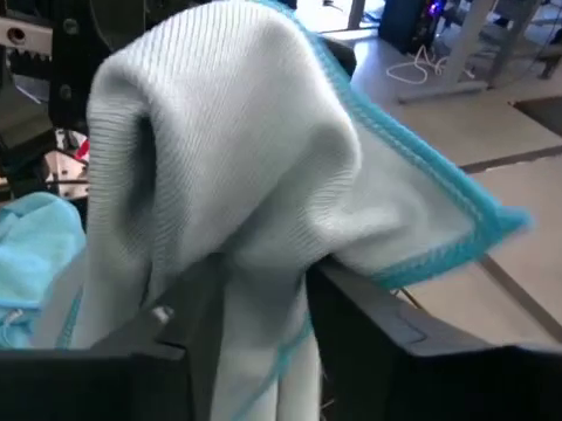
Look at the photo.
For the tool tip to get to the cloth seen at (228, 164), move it 1.3 cm left, 3.3 cm up and 0.6 cm back.
